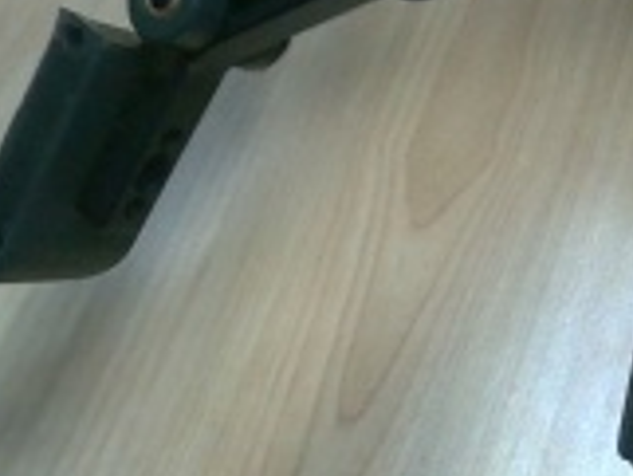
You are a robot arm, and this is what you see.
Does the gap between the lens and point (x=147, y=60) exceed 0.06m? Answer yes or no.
Yes.
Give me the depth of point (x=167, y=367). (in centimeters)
Around 21.5cm.
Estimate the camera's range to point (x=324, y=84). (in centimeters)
Around 26.0cm.
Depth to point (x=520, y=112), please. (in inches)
Around 10.2in.
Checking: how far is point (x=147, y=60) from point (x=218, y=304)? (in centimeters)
Around 12.7cm.
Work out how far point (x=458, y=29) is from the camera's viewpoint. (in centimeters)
Around 27.2cm.
